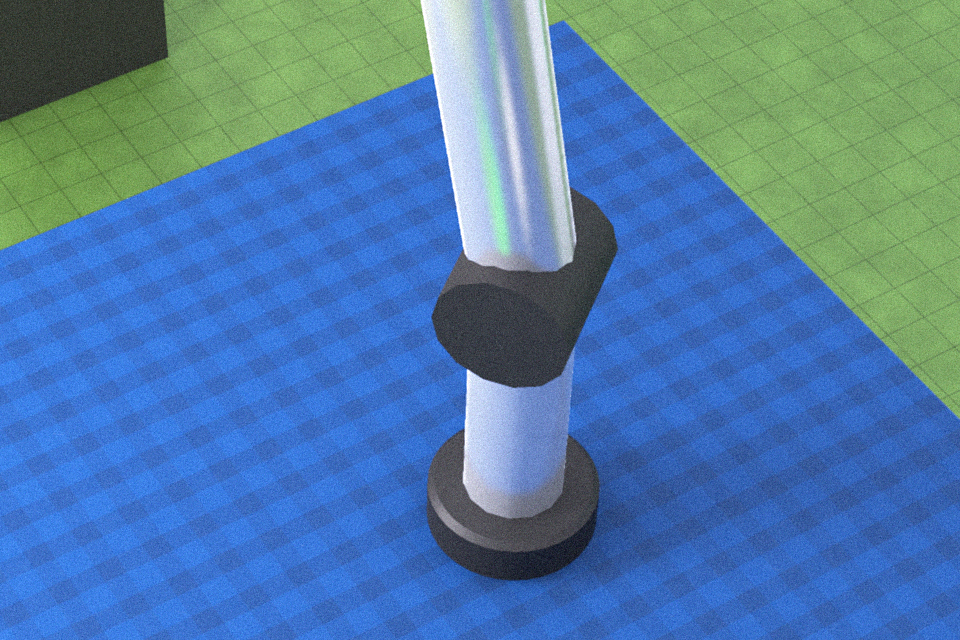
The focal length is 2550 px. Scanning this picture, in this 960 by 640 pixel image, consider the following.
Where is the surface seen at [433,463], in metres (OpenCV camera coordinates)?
(-0.027, 0.083, 1.484)

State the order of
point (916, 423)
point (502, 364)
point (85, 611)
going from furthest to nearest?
point (916, 423), point (85, 611), point (502, 364)

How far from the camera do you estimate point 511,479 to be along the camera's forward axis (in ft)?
4.689

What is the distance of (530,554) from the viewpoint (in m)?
1.447

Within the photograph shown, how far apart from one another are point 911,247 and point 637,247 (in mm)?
1371

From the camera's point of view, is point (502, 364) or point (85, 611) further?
point (85, 611)

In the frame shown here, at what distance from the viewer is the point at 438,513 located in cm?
146.1

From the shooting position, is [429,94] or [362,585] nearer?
[362,585]

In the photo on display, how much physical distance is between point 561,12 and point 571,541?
184.4 cm

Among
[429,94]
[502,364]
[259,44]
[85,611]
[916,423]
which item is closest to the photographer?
[502,364]

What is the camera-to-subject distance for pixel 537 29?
3.993 feet

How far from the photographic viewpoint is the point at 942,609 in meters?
1.464

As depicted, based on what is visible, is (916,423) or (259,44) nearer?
(916,423)

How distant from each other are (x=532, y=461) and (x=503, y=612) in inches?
3.76

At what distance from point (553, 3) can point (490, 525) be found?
1863mm

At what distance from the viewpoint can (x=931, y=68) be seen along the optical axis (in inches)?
125.03

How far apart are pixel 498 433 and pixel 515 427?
1.3cm

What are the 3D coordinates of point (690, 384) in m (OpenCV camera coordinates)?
(0.130, 0.040, 1.574)

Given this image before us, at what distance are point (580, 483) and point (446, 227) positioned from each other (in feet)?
0.835

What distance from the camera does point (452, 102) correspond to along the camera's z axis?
124.1 cm

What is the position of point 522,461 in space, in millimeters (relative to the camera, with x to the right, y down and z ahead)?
(24, 79, 1418)

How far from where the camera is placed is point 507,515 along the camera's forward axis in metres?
1.454

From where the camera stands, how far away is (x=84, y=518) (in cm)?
149.0
